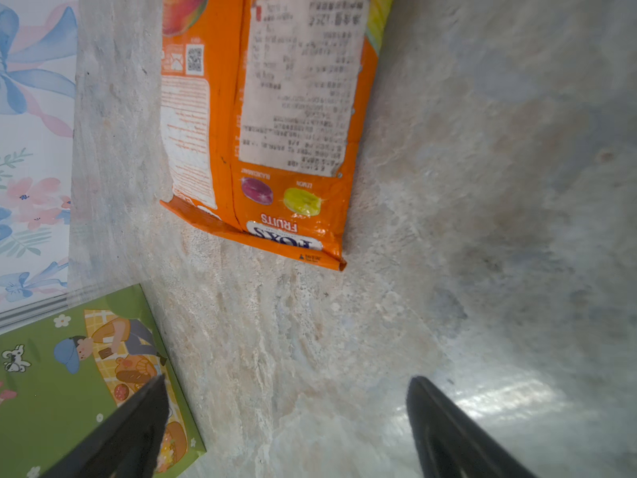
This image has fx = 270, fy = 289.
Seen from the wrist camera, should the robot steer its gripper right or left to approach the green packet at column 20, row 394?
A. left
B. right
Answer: A
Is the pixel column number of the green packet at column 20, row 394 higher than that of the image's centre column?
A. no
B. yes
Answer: A
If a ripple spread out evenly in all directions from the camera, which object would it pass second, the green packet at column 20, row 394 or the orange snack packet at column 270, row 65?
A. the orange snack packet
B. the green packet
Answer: B
